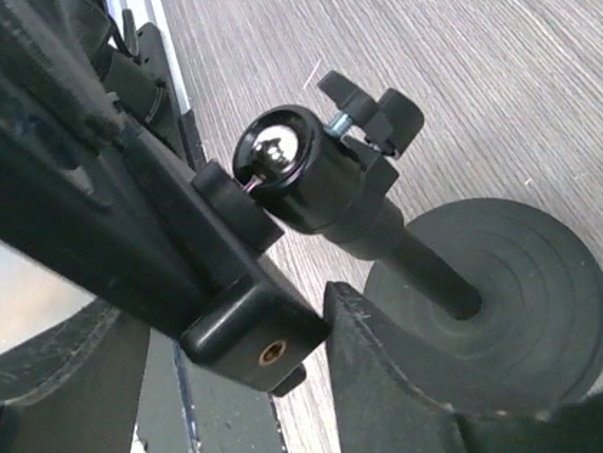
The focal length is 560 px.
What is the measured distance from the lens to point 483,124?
0.31 meters

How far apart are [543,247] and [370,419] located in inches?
7.98

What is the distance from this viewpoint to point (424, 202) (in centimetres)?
31.3

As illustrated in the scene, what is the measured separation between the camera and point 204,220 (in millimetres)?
115

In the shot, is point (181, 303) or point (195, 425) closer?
point (181, 303)

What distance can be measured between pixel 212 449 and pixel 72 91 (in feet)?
0.89

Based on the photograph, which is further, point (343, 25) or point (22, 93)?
point (343, 25)

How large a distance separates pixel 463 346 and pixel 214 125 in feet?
0.82

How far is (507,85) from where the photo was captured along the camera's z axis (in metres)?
0.31

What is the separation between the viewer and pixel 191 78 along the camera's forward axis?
0.46 meters

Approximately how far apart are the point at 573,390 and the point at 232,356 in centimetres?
18.6

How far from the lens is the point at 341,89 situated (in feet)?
0.51

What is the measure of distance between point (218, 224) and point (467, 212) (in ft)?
0.65

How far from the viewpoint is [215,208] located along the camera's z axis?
0.415 feet

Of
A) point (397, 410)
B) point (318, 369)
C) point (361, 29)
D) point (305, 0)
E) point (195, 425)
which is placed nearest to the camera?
point (397, 410)

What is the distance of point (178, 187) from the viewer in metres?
0.12

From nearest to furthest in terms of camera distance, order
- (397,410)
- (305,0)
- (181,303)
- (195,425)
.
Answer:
(397,410) → (181,303) → (195,425) → (305,0)

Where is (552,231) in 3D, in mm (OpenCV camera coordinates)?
(114, 2, 268)

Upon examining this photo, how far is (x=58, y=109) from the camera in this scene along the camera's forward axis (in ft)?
0.34

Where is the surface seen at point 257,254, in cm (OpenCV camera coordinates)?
(-1.0, 0.6, 12.4)

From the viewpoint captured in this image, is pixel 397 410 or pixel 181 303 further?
pixel 181 303

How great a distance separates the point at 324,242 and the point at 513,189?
0.351ft

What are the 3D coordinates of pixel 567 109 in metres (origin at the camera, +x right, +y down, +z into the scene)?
(0.131, -0.058, 0.290)
